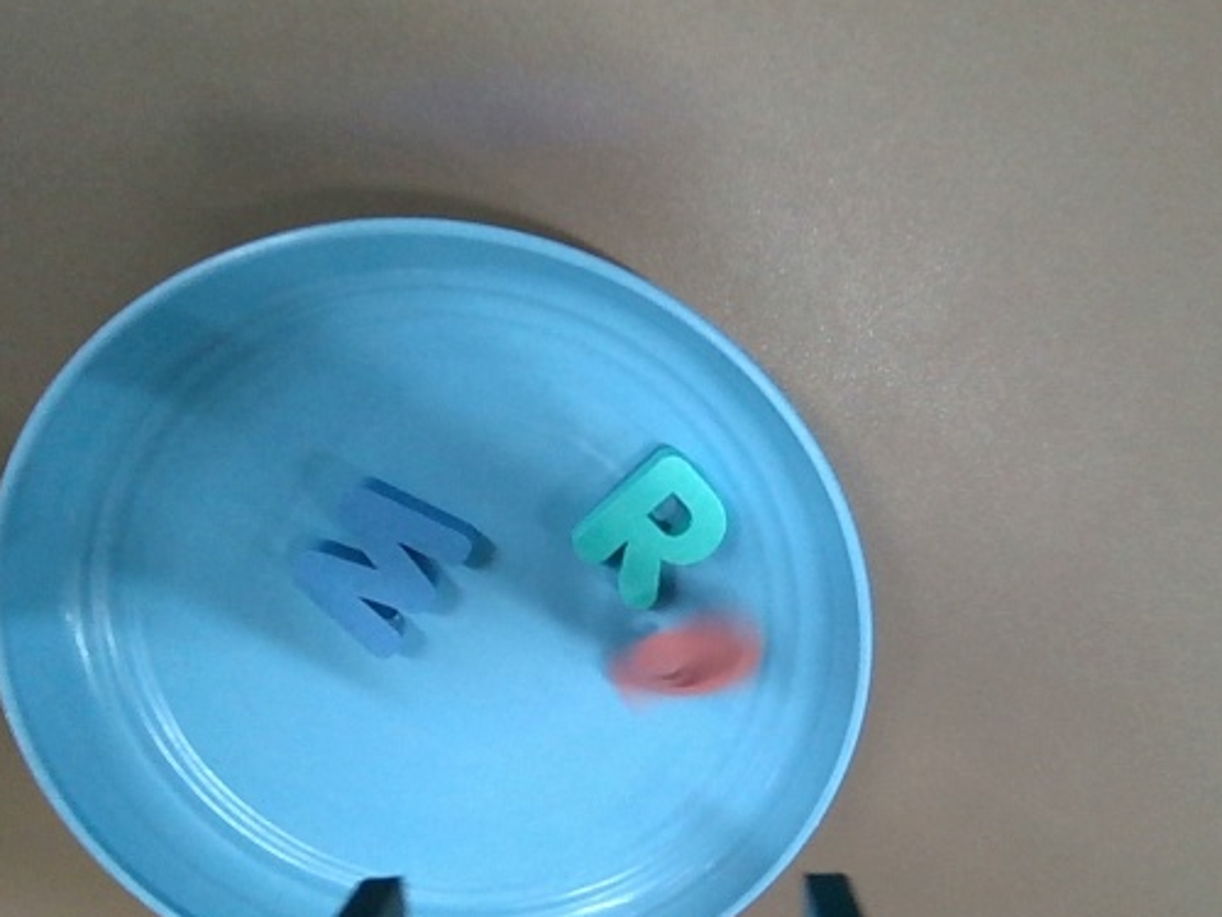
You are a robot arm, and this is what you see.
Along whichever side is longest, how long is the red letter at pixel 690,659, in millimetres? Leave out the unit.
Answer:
35
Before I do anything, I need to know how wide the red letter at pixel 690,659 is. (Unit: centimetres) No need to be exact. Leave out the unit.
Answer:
2
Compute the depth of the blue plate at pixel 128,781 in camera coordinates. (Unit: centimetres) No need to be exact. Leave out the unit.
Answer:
23
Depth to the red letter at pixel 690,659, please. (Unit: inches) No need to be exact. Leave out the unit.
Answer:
9
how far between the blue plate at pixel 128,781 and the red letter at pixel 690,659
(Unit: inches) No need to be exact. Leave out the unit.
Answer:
6
